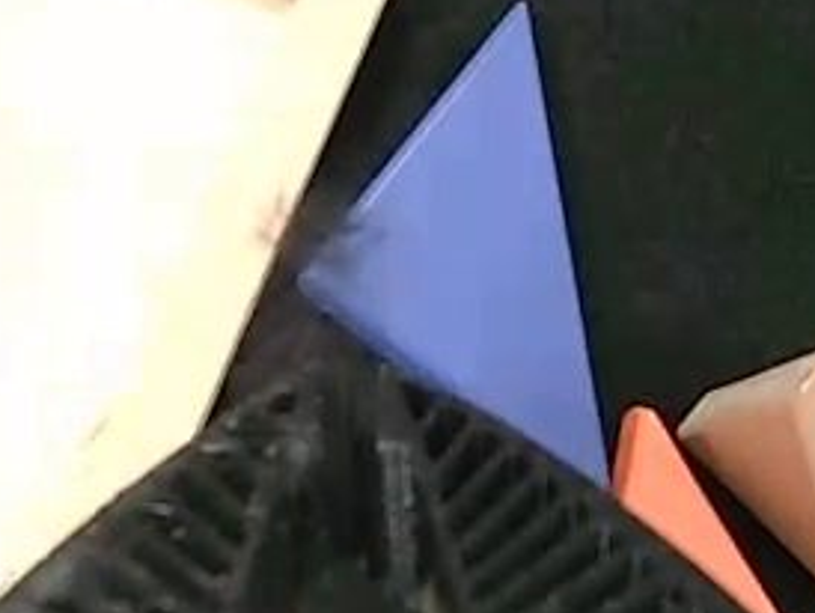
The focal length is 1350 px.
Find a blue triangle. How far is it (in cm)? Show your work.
Location: (447, 272)
Edge pixels: (305, 288), (566, 243)
Apparent span = sqrt((566 - 305)**2 + (288 - 243)**2) = 265 px
Physical span ~ 3.3 cm
Distance = focal length * physical span / apparent span = 1350 * 3.3 / 265 = 16.8 cm
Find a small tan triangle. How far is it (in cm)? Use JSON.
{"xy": [777, 429], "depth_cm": 15.2}
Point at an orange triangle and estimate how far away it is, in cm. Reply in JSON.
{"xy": [658, 489], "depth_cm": 16.4}
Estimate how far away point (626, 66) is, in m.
0.188
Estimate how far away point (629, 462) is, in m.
0.165
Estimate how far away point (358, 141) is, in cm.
17.8
